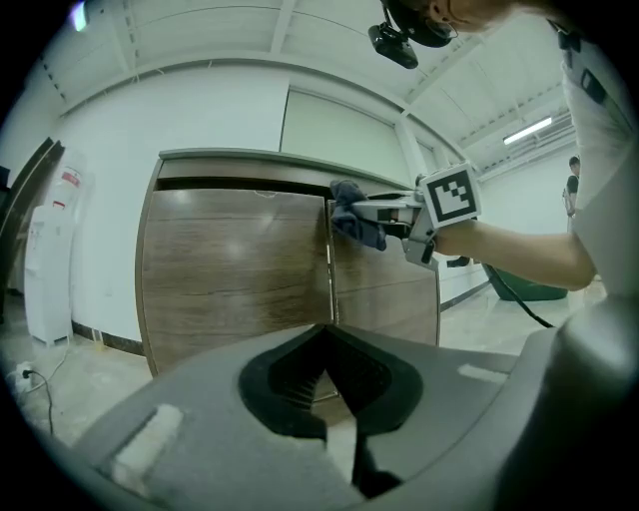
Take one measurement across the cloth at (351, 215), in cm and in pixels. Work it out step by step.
Real span ≈ 13.5 cm
Edges: (333, 180), (368, 245)
Span in pixels = √((368 - 333)² + (245 - 180)²) = 74 px
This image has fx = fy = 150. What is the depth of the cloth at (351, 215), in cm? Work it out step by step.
Depth = focal length · real span / span in pixels = 150 · 13.5 / 74 = 27.4 cm
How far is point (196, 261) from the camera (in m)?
0.210
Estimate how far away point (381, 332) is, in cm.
31.5
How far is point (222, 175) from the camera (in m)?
0.239
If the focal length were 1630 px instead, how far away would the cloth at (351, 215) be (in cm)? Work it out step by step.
Depth = focal length · real span / span in pixels = 1630 · 13.5 / 74 = 297.4 cm
